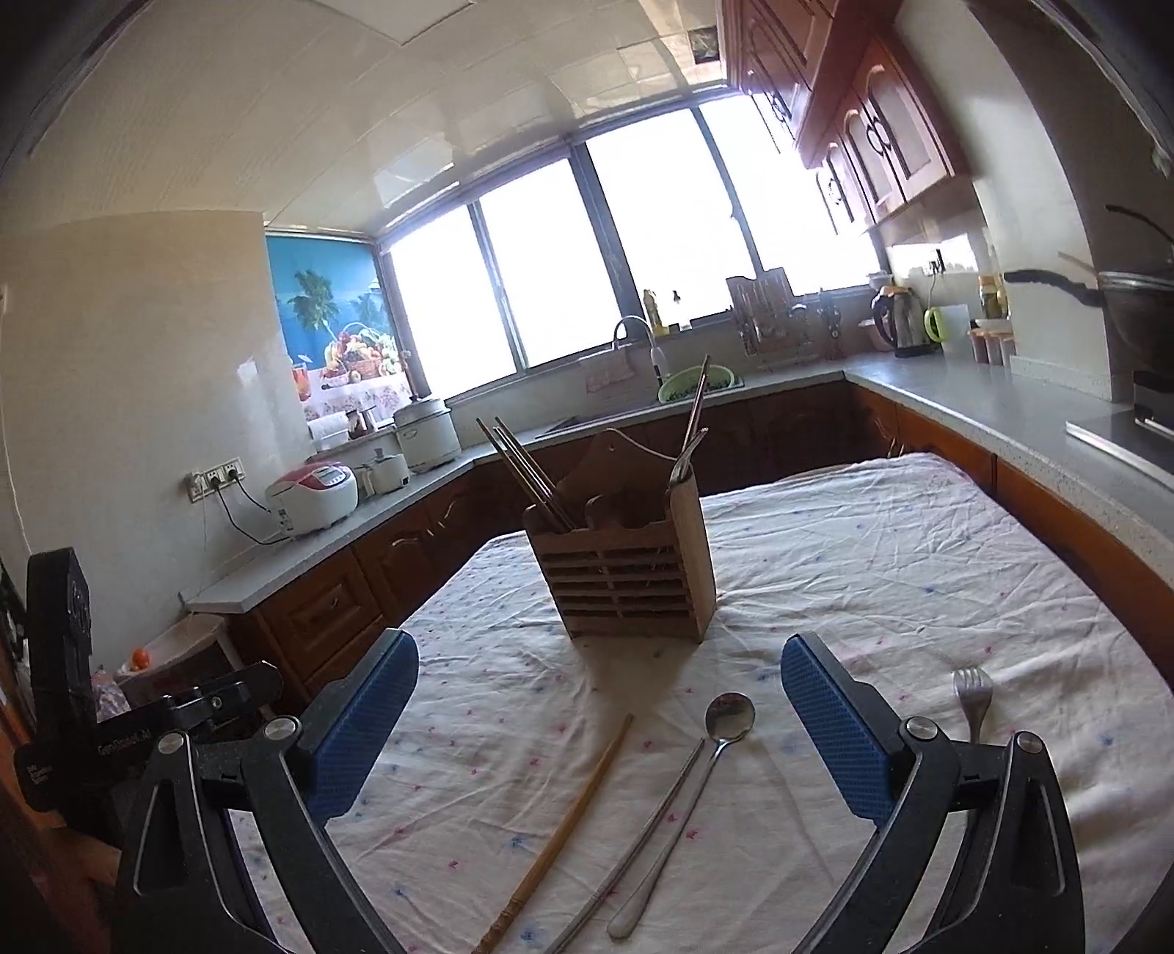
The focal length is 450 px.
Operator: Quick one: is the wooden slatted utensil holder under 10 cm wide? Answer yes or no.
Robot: No
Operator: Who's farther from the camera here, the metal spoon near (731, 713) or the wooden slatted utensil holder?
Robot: wooden slatted utensil holder
